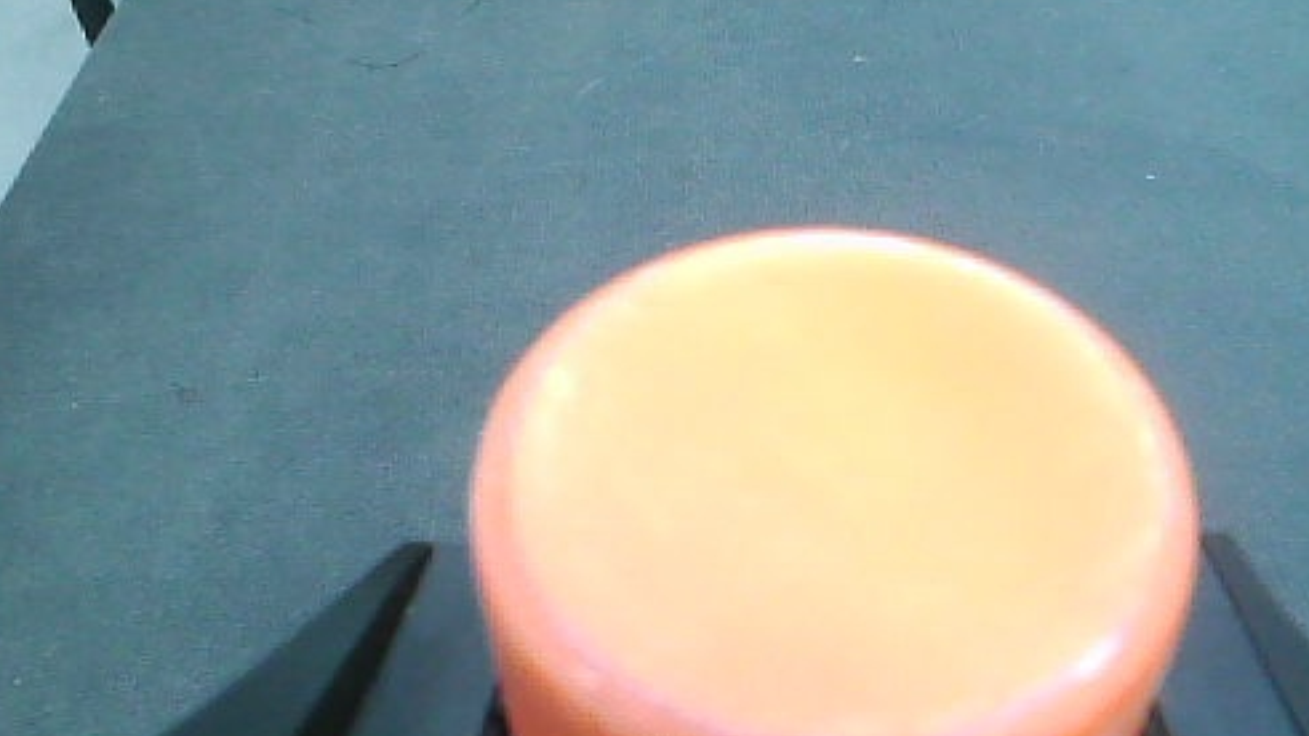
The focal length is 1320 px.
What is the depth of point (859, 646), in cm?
7.7
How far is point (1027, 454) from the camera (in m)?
0.089
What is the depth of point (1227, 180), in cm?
63.0
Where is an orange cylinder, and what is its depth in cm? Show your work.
Position in the image: (838, 508)
Endpoints: (481, 587), (1190, 587)
Apparent span = 1190 - 481 = 709 px
Physical span ≈ 4.4 cm
Depth = focal length × physical span / apparent span = 1320 × 4.4 / 709 = 8.2 cm
